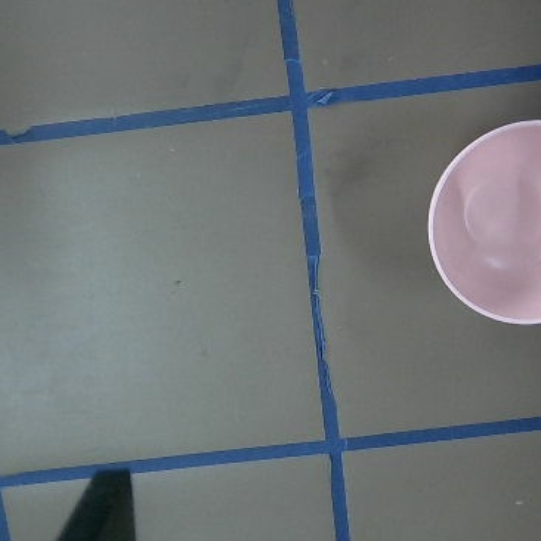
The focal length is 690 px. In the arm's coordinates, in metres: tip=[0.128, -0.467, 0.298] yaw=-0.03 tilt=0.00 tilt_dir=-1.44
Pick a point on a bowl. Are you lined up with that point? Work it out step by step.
Bowl: at (531, 213)
Going straight down, the gripper lands at: (308, 273)
Gap right in the picture: about 0.145 m
Gap up in the picture: about 0.036 m
Picture right, in the arm's axes = (cos(yaw), sin(yaw)) = (cos(-0.03), sin(-0.03)) = (1.000, -0.030)
Picture up, in the arm's axes = (-sin(yaw), cos(yaw)) = (0.030, 1.000)
Move = gap right * picture right + gap up * picture up = 0.145 * (1.000, -0.030) + 0.036 * (0.030, 1.000) = (0.146, 0.032) m
Target = tip + move = (0.128, -0.467) + (0.146, 0.032) = (0.274, -0.435) m
Distance to move = sqrt(0.146^2 + 0.032^2) = 0.149 m
Lined up (within 0.02 m)? 0.149 >= 0.02, so no
